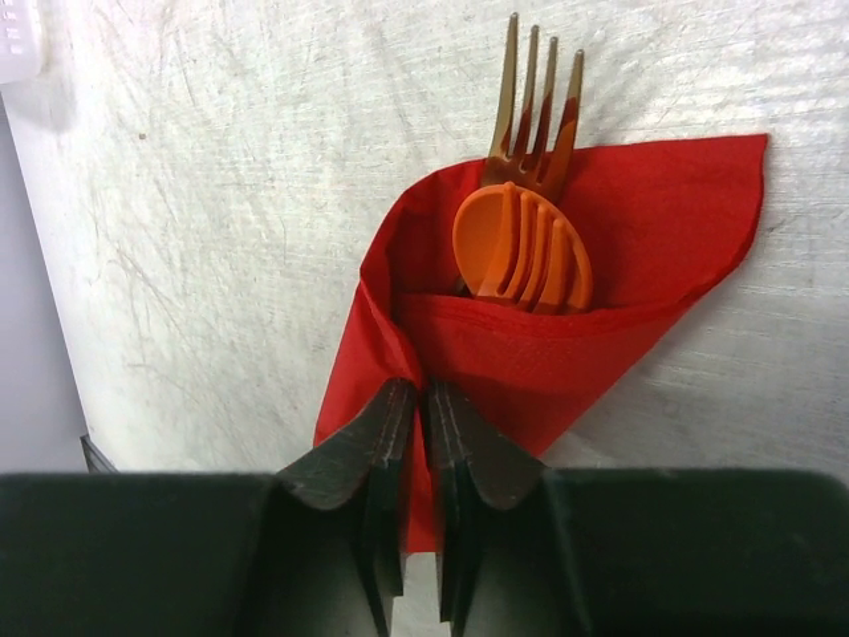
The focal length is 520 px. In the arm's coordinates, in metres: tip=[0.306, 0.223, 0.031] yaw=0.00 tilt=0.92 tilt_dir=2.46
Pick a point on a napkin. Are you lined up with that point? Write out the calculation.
Napkin: pixel (665, 212)
Where the gripper would land, going straight down: (471, 356)
Offset right in the picture ≈ 0.055 m
Offset up in the picture ≈ 0.052 m
Picture right, in the arm's axes = (cos(yaw), sin(yaw)) = (cos(0.00), sin(0.00)) = (1.000, 0.000)
Picture up, in the arm's axes = (-sin(yaw), cos(yaw)) = (0.000, 1.000)
Move = offset right * picture right + offset up * picture up = 0.055 * (1.000, 0.000) + 0.052 * (0.000, 1.000) = (0.055, 0.052) m
Target = tip + move = (0.306, 0.223) + (0.055, 0.052) = (0.361, 0.275) m
Length of the move = sqrt(0.055^2 + 0.052^2) = 0.076 m
Lined up (within 0.02 m)? 0.076 >= 0.02, so no
